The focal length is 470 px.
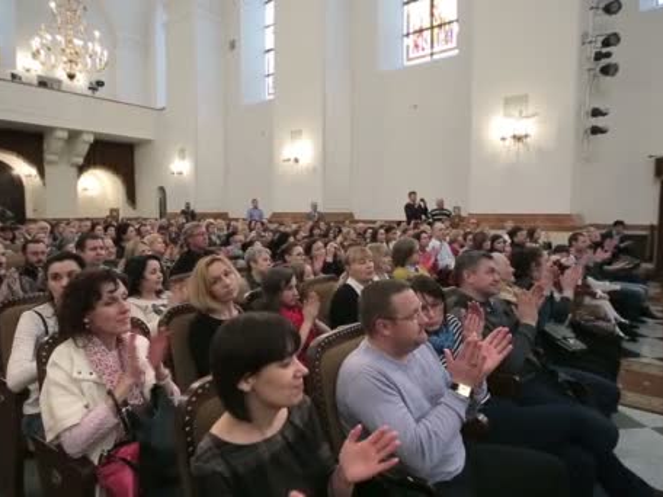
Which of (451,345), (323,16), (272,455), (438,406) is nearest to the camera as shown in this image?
(272,455)

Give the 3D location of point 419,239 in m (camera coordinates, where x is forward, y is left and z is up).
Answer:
(5.93, -1.10, 0.12)

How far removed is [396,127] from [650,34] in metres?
5.00

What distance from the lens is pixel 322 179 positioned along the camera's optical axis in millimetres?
11304

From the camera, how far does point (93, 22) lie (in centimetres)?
1571

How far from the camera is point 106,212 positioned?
666 inches

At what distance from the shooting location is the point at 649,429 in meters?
2.91

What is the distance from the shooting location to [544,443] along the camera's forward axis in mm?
1883

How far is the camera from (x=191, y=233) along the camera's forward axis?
4.37m

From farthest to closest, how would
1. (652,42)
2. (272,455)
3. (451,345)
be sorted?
(652,42), (451,345), (272,455)

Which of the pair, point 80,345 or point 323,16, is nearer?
point 80,345

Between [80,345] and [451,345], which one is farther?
[451,345]

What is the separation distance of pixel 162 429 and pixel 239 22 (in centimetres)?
1436

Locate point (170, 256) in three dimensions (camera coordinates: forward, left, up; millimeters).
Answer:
(5817, 2034, -101)

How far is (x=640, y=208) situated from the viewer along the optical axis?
8.70m

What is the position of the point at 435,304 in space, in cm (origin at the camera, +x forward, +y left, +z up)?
(210, -46, -25)

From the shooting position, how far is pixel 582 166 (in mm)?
8897

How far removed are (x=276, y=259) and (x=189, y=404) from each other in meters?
3.81

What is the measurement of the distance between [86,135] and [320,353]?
14.8m

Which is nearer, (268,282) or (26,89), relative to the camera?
(268,282)

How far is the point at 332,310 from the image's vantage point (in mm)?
2858

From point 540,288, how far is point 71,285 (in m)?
2.09

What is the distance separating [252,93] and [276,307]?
12787mm
